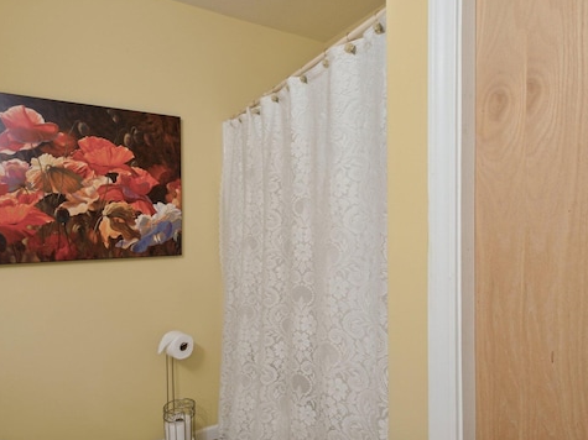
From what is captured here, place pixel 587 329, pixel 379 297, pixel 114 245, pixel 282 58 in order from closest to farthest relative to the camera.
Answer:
pixel 587 329 < pixel 379 297 < pixel 114 245 < pixel 282 58

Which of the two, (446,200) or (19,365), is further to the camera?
(19,365)

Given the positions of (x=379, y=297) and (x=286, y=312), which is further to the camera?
(x=286, y=312)

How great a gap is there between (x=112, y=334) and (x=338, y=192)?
139 cm

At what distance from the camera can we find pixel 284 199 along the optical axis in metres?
1.42

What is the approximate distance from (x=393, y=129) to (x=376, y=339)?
63 centimetres

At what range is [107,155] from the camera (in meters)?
1.67

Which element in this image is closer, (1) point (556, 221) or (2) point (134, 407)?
(1) point (556, 221)

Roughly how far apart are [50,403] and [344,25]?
253cm

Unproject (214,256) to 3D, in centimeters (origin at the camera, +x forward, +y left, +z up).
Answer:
(202, 46, -21)

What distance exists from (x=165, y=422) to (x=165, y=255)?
2.68ft

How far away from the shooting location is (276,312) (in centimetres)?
147

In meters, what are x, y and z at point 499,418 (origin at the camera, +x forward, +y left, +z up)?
(0.58, -0.33, -0.32)

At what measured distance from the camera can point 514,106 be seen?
543mm

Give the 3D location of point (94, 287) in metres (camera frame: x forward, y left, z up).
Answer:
(1.70, 0.97, -0.33)

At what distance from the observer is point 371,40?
40.3 inches

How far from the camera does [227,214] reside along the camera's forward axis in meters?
1.92

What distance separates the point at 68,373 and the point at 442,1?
2020mm

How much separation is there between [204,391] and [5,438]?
34.7 inches

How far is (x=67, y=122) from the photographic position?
1579mm

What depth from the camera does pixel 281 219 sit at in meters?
1.45

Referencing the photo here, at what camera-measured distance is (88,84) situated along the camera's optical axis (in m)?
1.65

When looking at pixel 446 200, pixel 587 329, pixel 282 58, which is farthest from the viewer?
pixel 282 58
